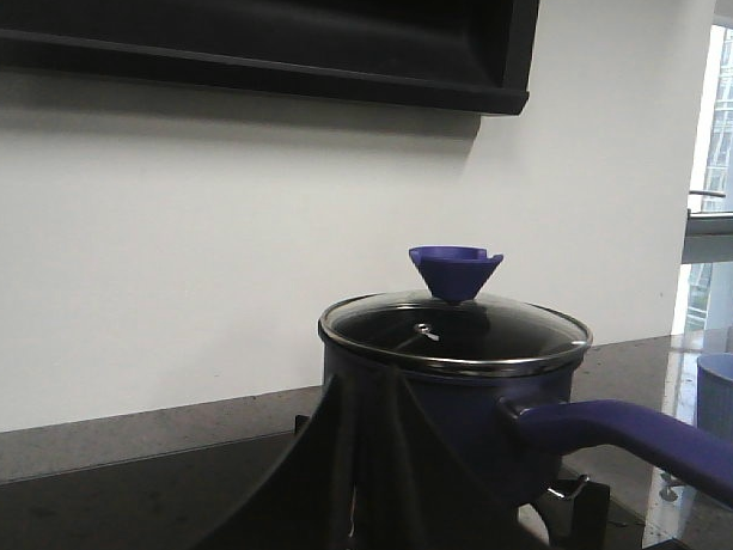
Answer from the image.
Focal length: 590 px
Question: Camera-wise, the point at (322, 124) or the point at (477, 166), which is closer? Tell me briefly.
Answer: The point at (322, 124), it seems.

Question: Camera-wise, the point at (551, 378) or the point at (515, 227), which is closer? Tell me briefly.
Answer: The point at (551, 378), it seems.

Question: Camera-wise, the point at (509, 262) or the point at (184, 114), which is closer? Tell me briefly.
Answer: The point at (184, 114), it seems.

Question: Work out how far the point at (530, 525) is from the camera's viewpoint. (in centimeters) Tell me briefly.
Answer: 37.7 cm or so.

